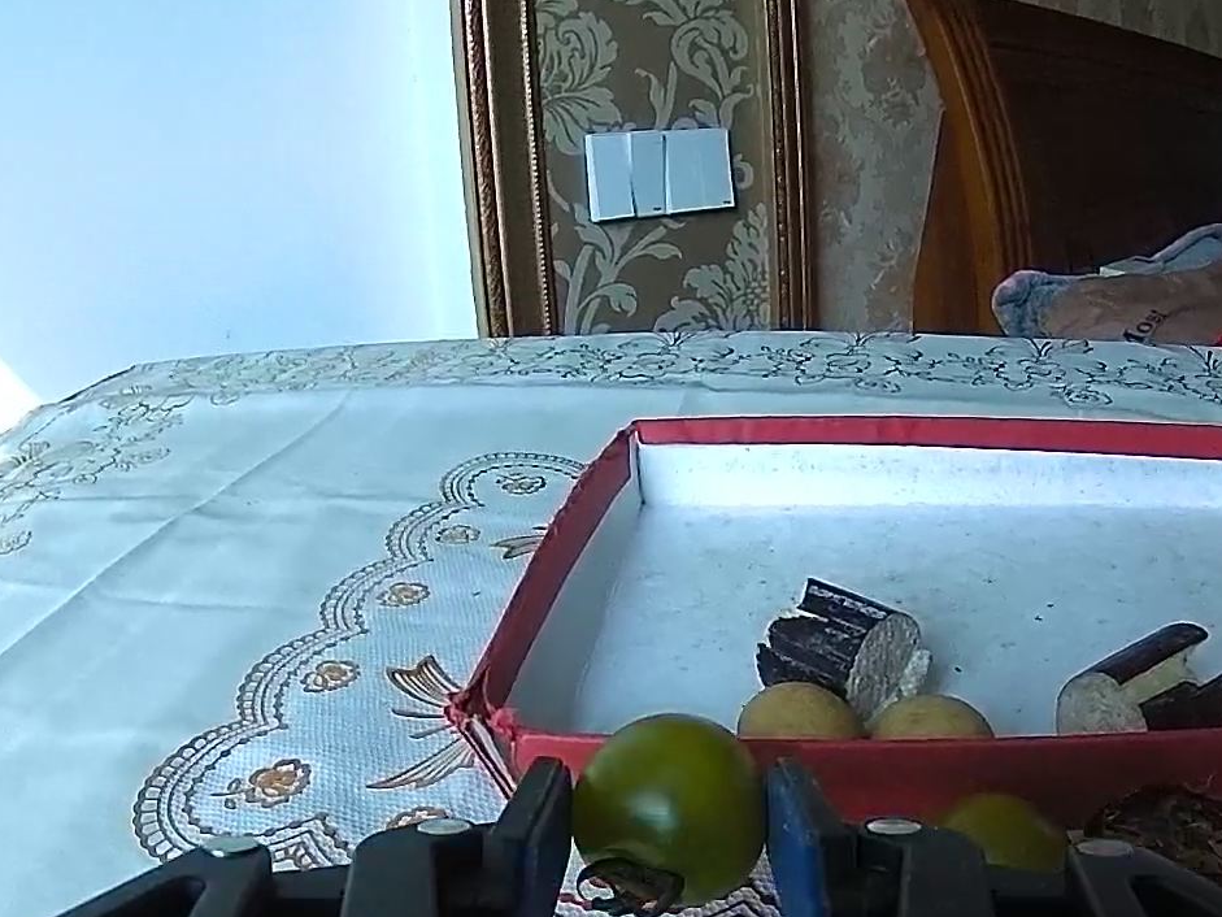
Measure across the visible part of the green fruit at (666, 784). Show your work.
Physical size ~ 3.1 cm
Edge pixels: (664, 714), (671, 909)
Apparent size = sqrt((671 - 664)**2 + (909 - 714)**2) = 195 px
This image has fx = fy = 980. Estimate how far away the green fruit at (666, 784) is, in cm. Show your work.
Distance = focal length * physical size / apparent size = 980 * 3.1 / 195 = 15.6 cm
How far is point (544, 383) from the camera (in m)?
0.538
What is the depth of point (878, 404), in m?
0.485
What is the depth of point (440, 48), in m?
0.795
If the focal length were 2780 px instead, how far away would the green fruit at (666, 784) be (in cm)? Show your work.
Distance = focal length * physical size / apparent size = 2780 * 3.1 / 195 = 44.2 cm
